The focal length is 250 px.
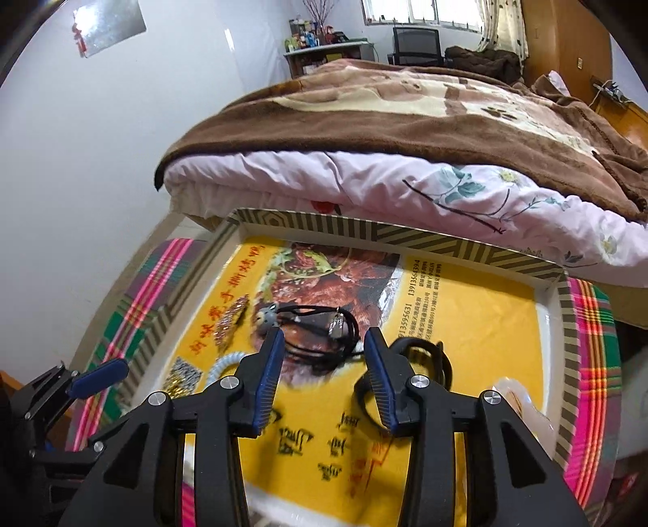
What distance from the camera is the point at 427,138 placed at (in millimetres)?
445

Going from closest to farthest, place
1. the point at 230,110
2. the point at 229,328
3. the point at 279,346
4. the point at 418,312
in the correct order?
the point at 279,346, the point at 418,312, the point at 229,328, the point at 230,110

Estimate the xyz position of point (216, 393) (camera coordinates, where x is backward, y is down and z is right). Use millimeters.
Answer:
(-71, 40, -35)

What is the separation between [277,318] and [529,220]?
16.21 inches

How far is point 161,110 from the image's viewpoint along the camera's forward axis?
93.5cm

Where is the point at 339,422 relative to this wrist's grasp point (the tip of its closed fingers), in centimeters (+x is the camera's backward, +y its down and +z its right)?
(-1.0, 6.0, 1.0)

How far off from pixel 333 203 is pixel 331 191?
0.027 m

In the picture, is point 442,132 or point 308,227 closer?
point 308,227

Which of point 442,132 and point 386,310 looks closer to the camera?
point 386,310

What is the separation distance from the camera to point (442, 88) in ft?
2.257

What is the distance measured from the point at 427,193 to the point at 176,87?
4.882 ft

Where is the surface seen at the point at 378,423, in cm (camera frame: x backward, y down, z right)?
(-13.4, 9.6, 3.6)

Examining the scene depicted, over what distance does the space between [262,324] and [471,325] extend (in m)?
0.159

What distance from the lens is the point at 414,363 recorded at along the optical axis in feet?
0.503

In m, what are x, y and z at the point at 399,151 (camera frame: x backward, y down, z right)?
(-0.420, -0.231, 0.148)

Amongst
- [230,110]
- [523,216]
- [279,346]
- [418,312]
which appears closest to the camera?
[279,346]

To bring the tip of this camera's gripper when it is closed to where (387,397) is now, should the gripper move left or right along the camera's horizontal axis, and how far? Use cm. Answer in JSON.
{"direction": "right", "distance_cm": 2.1}

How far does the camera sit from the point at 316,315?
0.628 feet

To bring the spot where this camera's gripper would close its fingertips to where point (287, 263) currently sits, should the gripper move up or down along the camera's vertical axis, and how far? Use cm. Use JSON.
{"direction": "up", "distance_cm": 4.4}

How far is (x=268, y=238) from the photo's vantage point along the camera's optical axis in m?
0.259

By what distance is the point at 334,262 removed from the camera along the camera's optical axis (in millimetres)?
221

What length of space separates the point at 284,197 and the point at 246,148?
6.37 inches

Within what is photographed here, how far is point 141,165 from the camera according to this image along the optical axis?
3.131 ft

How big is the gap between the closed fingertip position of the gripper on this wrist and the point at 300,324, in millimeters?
62

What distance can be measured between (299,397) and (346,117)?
0.630 meters

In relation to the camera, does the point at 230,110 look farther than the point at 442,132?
Yes

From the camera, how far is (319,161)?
452mm
